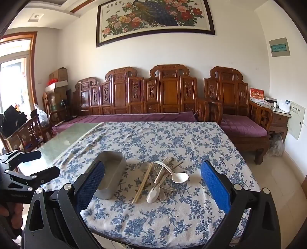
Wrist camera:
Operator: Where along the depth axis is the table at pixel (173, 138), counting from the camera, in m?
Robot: 0.677 metres
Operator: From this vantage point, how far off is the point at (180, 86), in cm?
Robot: 142.6 centimetres
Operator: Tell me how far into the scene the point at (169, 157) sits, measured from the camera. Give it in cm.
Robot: 51.2 centimetres
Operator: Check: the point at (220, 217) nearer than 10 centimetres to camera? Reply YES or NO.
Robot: NO
